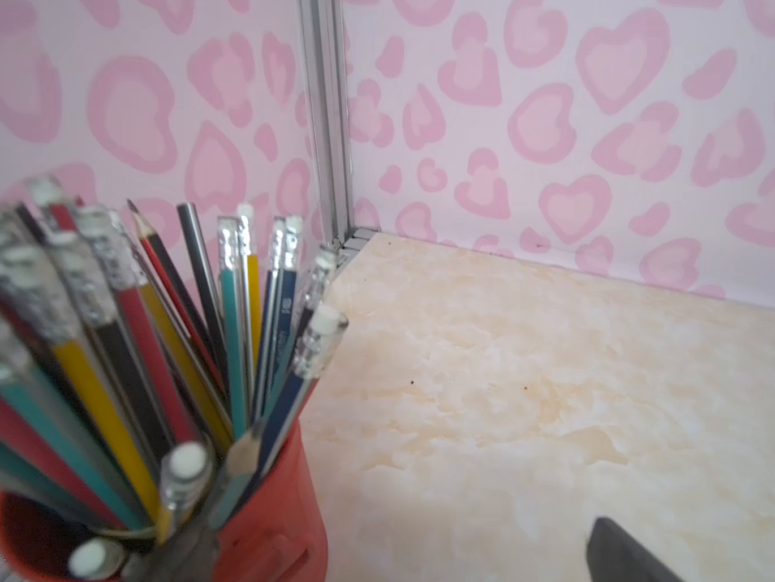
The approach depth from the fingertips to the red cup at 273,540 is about 0.023 m.
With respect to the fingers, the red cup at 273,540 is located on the left.
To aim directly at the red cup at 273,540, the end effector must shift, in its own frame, down.
